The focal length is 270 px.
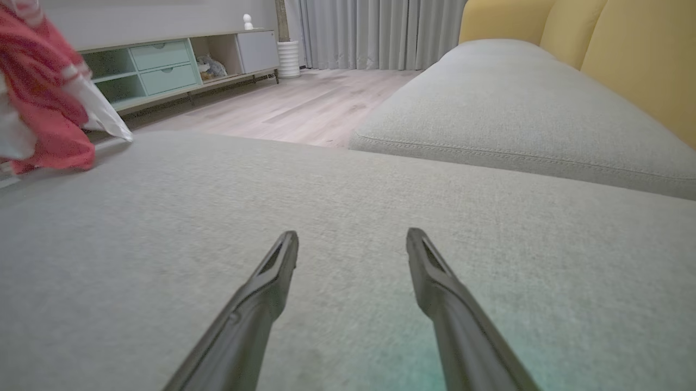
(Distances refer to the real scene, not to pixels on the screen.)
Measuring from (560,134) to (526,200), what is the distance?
0.904ft

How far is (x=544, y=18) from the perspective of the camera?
1.868 m

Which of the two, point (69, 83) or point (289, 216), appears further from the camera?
point (69, 83)

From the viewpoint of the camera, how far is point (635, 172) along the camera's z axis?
332mm

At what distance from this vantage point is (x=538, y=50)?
136.8 cm

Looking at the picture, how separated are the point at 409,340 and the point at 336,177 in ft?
0.519

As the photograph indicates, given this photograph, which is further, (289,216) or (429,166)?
(429,166)

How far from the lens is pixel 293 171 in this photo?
255mm

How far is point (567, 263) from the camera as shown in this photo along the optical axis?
139 millimetres

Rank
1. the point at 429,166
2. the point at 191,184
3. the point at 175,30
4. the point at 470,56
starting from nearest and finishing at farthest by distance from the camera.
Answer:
the point at 191,184
the point at 429,166
the point at 470,56
the point at 175,30

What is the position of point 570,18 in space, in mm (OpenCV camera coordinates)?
(1105, -992, 1264)

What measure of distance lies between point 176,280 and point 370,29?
12.467 ft

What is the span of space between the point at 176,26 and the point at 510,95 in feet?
8.780

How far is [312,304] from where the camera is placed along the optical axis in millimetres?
126

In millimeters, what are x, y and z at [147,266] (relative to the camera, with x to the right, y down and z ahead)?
(-117, 29, 154)

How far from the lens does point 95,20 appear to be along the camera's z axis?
1.626 metres

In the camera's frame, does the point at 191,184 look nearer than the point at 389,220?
No

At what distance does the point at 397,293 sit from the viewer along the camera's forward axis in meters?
0.129

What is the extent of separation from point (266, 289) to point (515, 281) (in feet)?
0.389

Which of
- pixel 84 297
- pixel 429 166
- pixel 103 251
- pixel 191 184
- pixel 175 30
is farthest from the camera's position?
pixel 175 30

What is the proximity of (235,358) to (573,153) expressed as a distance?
46.5 centimetres

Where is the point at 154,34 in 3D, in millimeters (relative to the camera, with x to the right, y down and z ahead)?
(-1475, -1393, 1965)

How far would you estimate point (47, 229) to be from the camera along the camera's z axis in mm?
196
